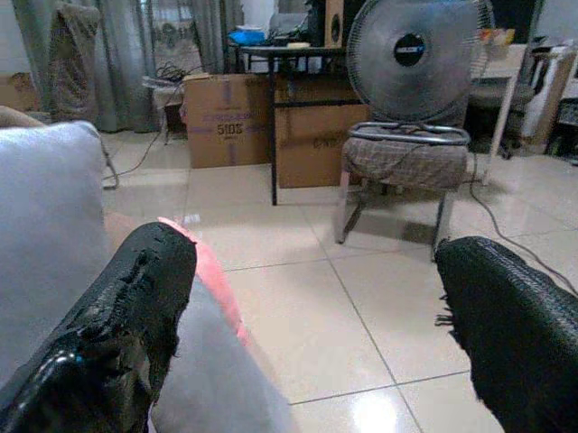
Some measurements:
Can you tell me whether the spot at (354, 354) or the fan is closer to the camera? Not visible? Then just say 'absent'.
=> The spot at (354, 354)
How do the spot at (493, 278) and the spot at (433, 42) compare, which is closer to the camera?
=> The spot at (493, 278)
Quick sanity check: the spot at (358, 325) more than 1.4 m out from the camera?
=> No
